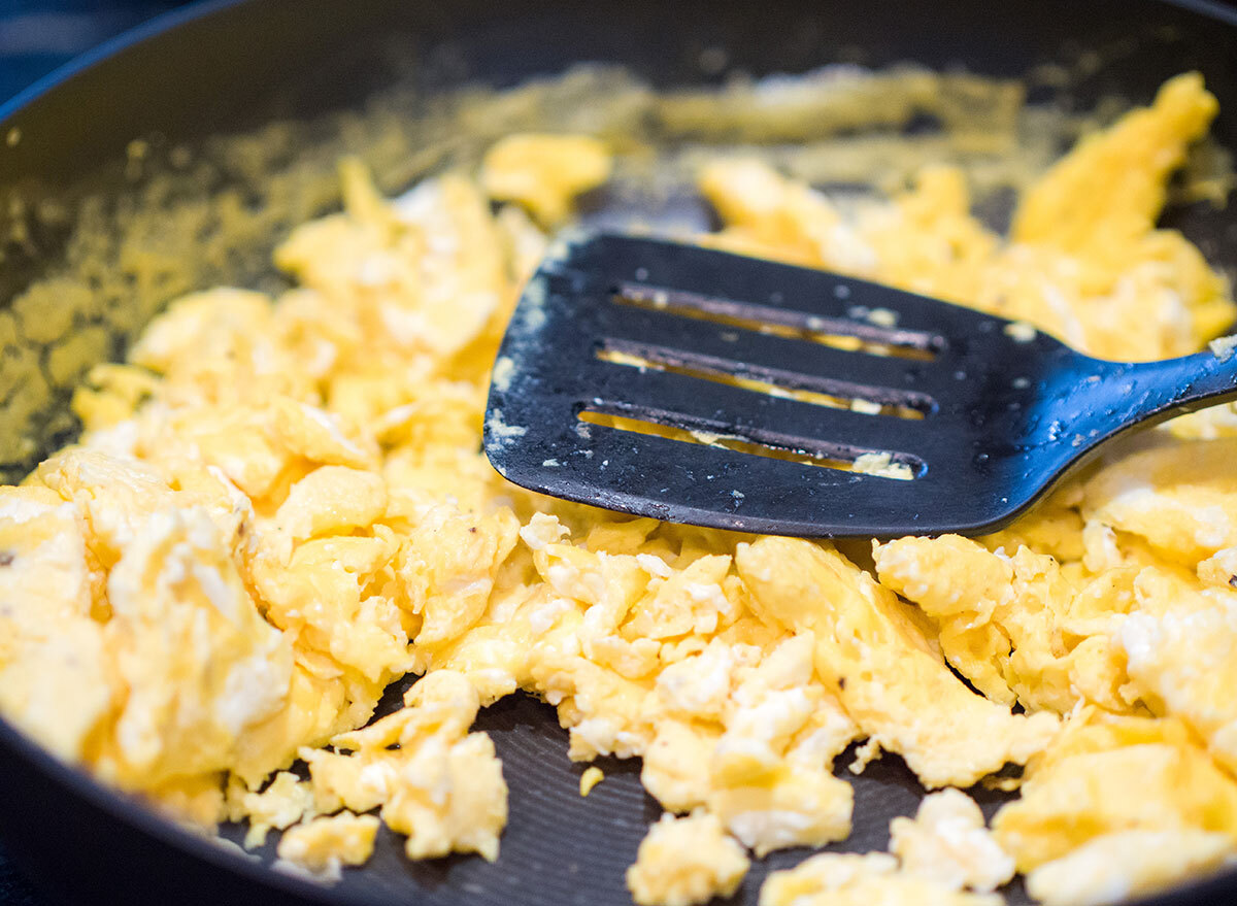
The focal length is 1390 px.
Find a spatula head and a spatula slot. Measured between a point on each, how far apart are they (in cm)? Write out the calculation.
Spatula head: pixel (772, 398), depth ≈ 22.3 cm
Spatula slot: pixel (755, 444), depth ≈ 21.8 cm
Offset across the image ≈ 0.8 cm
Depth offset = 22.3 − 21.8 = 0.5 cm
Straight-line distance = √(offset across the image² + depth offset²) = √(0.8² + 0.5²) = 0.9 cm
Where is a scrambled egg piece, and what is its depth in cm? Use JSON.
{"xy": [887, 666], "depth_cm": 19.8}
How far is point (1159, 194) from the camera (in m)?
0.266
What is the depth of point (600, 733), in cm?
19.8
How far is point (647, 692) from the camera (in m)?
0.204
